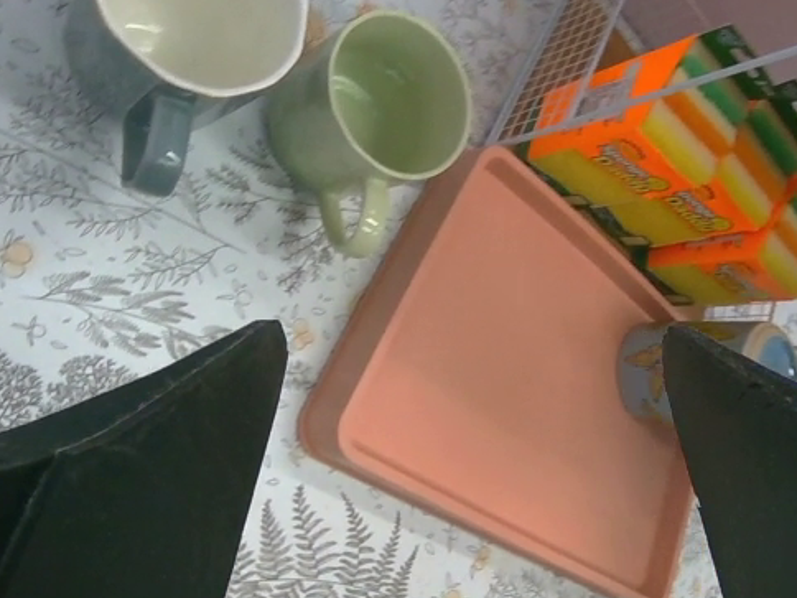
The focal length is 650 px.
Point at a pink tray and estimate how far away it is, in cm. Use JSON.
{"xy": [466, 397], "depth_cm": 43.1}
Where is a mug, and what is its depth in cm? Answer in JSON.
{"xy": [188, 10], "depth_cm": 30.5}
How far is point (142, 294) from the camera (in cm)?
32.5
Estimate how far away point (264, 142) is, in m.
0.372
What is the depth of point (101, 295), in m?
0.313
